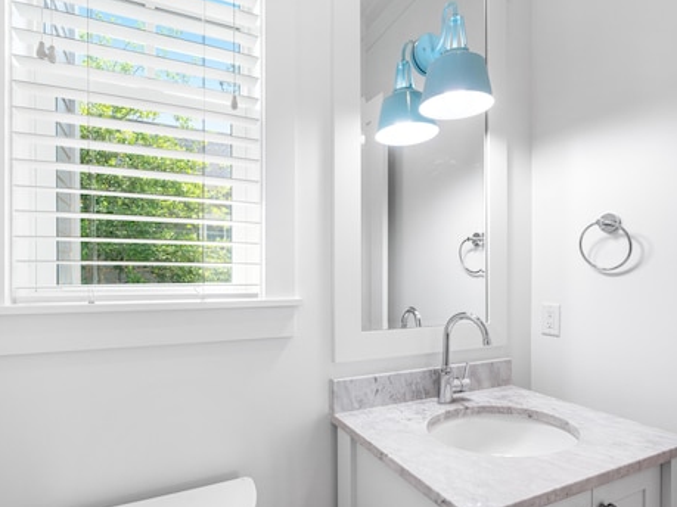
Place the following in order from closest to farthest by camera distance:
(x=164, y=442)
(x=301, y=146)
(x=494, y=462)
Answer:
(x=494, y=462), (x=164, y=442), (x=301, y=146)

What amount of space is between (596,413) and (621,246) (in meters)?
0.51

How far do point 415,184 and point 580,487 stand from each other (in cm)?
95

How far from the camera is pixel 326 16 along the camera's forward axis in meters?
1.26

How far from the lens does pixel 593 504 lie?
0.82m

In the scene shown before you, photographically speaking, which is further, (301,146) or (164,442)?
(301,146)

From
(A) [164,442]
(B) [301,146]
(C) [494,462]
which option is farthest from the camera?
(B) [301,146]

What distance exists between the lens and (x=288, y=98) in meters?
1.20

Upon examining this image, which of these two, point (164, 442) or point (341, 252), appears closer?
point (164, 442)

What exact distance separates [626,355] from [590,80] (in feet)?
2.95

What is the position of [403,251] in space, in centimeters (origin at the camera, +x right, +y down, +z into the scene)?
(22, 0, 137)

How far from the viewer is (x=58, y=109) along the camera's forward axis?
3.46 ft

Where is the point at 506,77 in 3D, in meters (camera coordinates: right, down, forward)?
(0.62, -0.64, 1.56)

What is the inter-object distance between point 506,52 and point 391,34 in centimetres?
51

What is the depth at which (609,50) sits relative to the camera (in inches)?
52.5

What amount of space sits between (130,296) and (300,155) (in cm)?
59

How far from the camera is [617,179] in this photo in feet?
4.24

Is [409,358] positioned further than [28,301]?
Yes

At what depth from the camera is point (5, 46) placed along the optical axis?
954 millimetres

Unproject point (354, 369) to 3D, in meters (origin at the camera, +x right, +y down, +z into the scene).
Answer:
(0.05, 0.35, 1.26)

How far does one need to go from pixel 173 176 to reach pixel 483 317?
1103 millimetres

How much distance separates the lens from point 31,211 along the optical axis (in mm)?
960

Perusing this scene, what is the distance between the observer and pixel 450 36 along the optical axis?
45.2 inches
